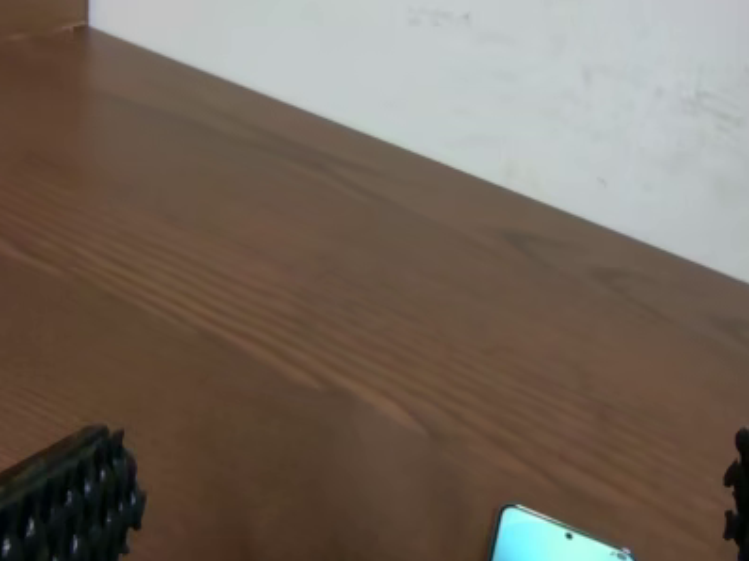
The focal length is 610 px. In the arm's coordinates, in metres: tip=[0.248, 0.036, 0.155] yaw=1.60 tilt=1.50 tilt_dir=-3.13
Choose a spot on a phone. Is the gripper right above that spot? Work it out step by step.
Phone: pixel (541, 552)
Where the gripper would land: below the picture
Error right in the picture ≈ 0.095 m
Error up in the picture ≈ 0.100 m
Picture right, in the arm's axes = (cos(yaw), sin(yaw)) = (cos(1.60), sin(1.60)) = (-0.029, 1.000)
Picture up, in the arm's axes = (-sin(yaw), cos(yaw)) = (-1.000, -0.029)
Move = error right · picture right + error up · picture up = 0.095 · (-0.029, 1.000) + 0.100 · (-1.000, -0.029) = (-0.103, 0.092) m
New position = tip + move = (0.248, 0.036) + (-0.103, 0.092) = (0.145, 0.128) m
Distance to move = √((-0.103)² + 0.092²) = 0.138 m
Lined up (within 0.02 m)? 0.138 ≥ 0.02, so no
